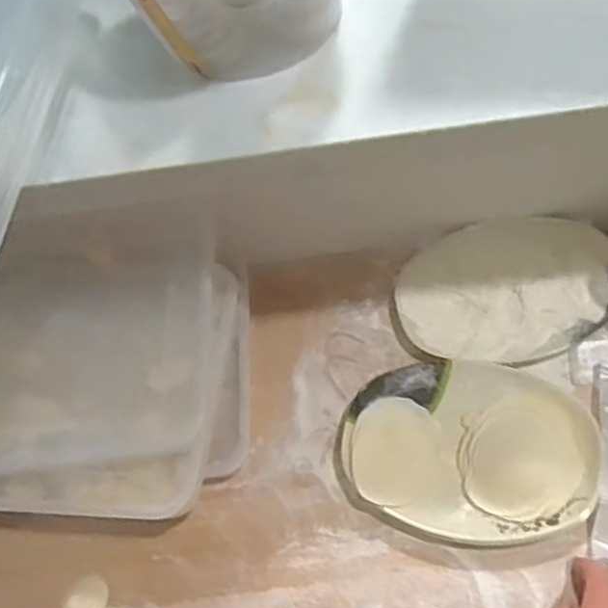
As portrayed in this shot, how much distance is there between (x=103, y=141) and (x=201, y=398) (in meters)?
0.190

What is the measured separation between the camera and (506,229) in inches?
24.57

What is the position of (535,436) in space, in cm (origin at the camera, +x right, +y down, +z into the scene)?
(18.2, 10.4, 52.2)

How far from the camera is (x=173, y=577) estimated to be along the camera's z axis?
56.0 cm

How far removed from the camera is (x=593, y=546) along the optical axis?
0.488 metres

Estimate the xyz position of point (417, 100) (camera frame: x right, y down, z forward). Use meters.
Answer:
(0.067, -0.118, 0.394)

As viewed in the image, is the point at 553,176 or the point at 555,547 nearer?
the point at 555,547

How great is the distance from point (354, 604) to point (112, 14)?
449 millimetres

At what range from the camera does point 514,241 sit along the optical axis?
2.028 ft

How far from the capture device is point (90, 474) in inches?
20.92

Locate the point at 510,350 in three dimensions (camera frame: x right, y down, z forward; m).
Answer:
(0.176, 0.039, 0.567)

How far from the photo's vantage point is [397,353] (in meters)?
0.606

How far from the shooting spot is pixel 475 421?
54.4 centimetres

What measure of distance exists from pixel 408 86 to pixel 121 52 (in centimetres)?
19.3

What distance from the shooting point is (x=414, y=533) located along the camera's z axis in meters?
0.520

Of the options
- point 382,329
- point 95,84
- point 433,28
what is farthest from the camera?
point 382,329

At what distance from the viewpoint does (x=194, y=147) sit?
0.414 m

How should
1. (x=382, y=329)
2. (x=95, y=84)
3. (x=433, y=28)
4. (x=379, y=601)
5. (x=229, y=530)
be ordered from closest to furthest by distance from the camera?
(x=433, y=28)
(x=95, y=84)
(x=379, y=601)
(x=229, y=530)
(x=382, y=329)

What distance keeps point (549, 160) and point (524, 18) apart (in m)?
0.240

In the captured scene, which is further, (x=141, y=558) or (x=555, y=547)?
(x=141, y=558)

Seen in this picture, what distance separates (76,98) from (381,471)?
0.339 meters

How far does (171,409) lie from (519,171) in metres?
0.381

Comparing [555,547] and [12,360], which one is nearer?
[555,547]
